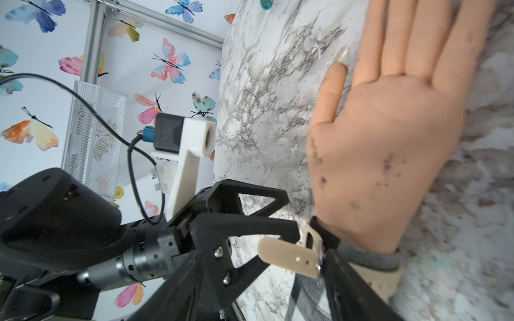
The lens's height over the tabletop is 6in.
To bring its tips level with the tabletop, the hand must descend 4in.
